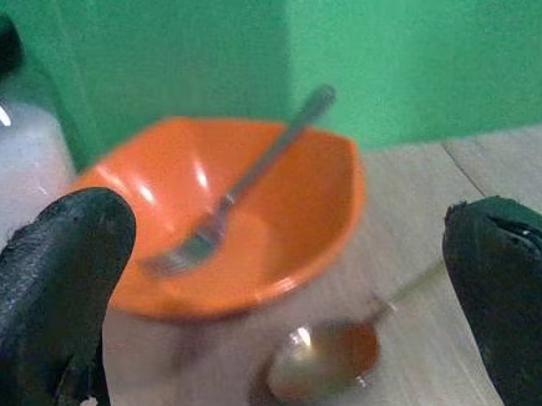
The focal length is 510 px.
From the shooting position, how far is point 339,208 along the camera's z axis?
30.8 cm

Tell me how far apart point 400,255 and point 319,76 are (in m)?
0.15

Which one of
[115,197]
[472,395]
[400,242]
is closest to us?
[115,197]

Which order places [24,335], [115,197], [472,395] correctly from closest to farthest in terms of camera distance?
[24,335], [115,197], [472,395]

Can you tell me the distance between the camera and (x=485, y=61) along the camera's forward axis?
401mm

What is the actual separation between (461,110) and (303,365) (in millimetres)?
266

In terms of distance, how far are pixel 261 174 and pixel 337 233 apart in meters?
0.10

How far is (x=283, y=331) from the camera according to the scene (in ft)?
0.96

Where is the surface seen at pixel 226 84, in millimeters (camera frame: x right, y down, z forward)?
(-34, -90, 377)

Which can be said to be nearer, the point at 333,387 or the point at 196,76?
the point at 333,387

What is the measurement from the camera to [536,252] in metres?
0.08

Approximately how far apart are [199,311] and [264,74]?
0.20 m

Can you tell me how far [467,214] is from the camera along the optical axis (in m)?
0.09

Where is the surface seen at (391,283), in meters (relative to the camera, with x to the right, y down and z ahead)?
(0.074, 0.049, 0.318)

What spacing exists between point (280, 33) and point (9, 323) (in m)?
0.33

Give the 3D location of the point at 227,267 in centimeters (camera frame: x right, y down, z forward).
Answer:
(-2.8, 4.1, 33.2)

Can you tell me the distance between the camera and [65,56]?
0.35 meters

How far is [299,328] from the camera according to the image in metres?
0.29

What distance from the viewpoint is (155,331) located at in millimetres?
298

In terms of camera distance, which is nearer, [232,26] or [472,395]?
[472,395]

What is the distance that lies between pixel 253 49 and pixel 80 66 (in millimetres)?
126

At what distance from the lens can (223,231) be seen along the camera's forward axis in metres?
0.36

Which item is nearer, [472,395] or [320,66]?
[472,395]
